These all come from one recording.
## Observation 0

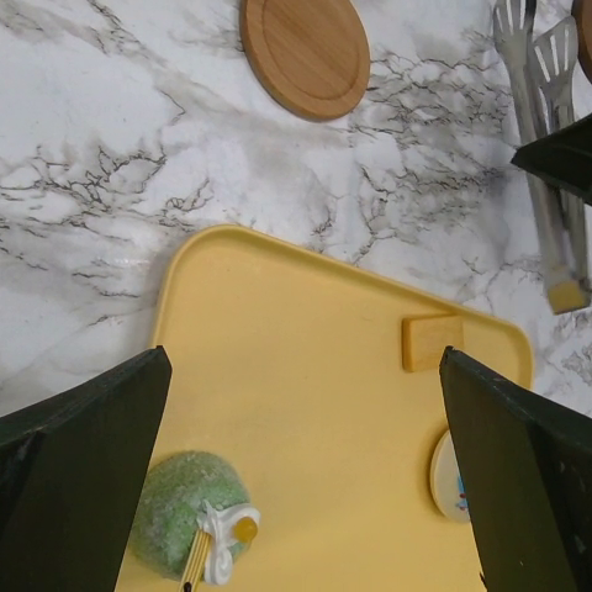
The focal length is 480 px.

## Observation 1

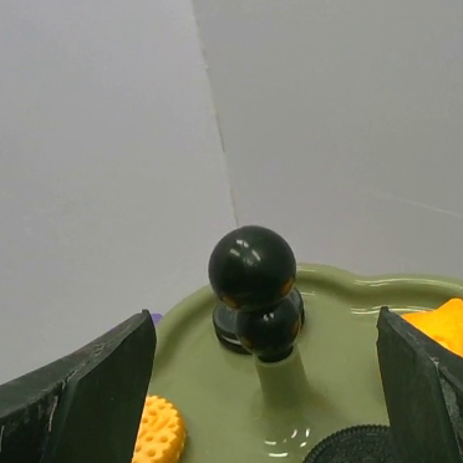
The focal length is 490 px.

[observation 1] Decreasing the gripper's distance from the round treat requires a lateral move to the left.
